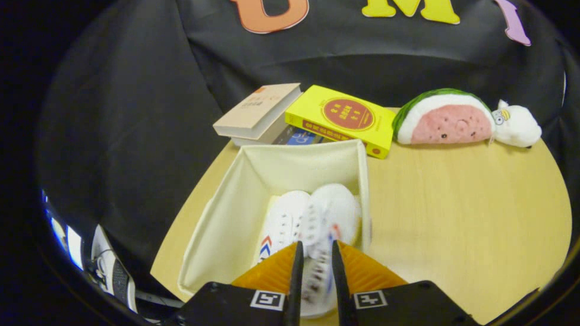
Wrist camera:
In this image, the depth of the spot at pixel [353, 49] is roughly 52.2 centimetres.
Seen from the camera, the spot at pixel [270, 170] lies at a depth of 32.5 centimetres.
The straight-line distance between the spot at pixel [172, 236] and the spot at pixel [270, 170] is 33.2 centimetres.
From the viewpoint of this photo, the spot at pixel [437, 272] is 17.9 centimetres away.
The distance of the spot at pixel [244, 86] from the spot at pixel [353, 49] is about 50.0 centimetres.
In terms of distance to the camera, between the spot at pixel [172, 236] and the spot at pixel [409, 249] the larger belongs to the spot at pixel [172, 236].
